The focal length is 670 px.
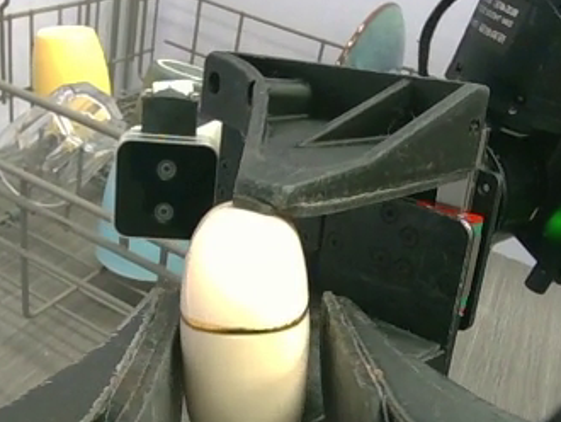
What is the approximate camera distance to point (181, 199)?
275mm

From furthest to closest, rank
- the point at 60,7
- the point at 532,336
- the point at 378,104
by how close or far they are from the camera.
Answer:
the point at 60,7, the point at 532,336, the point at 378,104

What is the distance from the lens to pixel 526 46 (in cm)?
24.4

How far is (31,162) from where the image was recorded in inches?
21.38

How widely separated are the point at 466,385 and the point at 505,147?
340 mm

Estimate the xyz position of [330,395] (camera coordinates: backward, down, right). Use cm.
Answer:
(-12.7, 3.5, 1.0)

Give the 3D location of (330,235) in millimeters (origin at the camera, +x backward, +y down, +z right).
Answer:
(-213, 8, 16)

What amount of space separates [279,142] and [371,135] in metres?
0.031

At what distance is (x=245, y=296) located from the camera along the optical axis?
0.110 m

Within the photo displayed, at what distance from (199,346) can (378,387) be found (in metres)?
0.034

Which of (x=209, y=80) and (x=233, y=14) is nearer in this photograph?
(x=209, y=80)

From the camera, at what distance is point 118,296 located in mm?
556

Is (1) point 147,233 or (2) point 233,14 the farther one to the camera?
(2) point 233,14

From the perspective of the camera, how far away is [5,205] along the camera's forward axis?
0.624 m

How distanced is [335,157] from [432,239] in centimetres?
5.8

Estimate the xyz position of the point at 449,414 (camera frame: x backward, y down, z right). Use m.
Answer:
(-0.079, 0.024, 0.020)

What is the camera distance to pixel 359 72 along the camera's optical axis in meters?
0.201

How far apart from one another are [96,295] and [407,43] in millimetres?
450

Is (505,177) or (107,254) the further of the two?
(107,254)

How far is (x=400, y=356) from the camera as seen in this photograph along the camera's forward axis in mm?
104

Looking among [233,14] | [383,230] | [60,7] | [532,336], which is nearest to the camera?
[383,230]

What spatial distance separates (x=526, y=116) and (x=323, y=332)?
15.5 centimetres

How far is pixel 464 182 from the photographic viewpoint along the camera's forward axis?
18.7 cm
